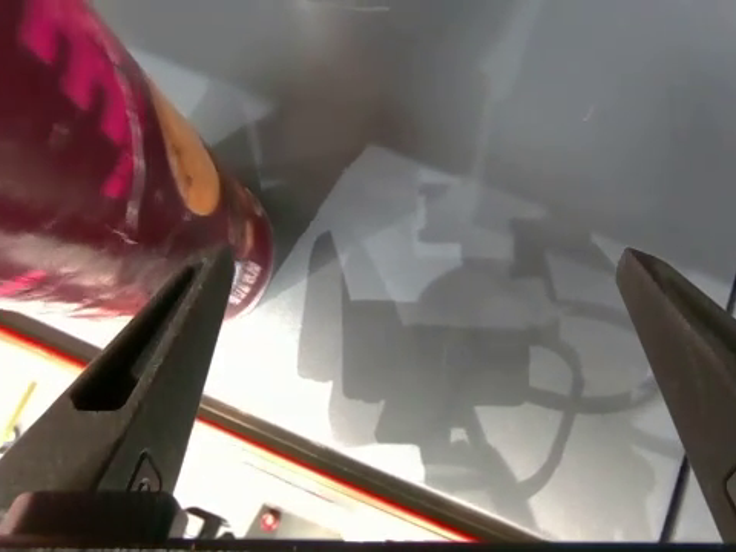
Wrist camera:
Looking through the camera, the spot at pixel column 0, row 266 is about 0.081 metres away.
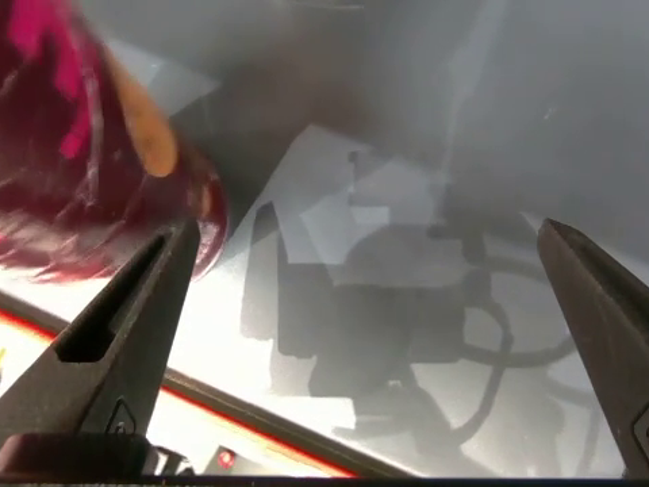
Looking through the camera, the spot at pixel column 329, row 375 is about 0.186 metres away.
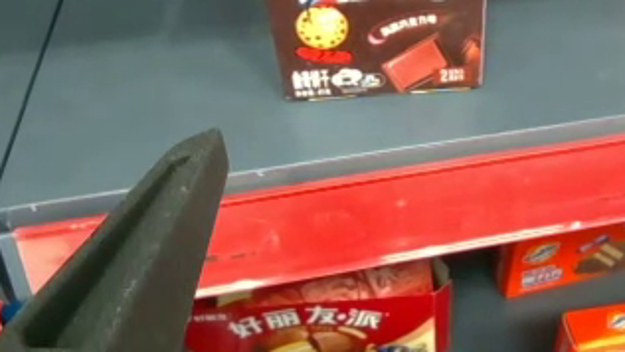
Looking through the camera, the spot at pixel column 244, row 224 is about 0.265 metres away.
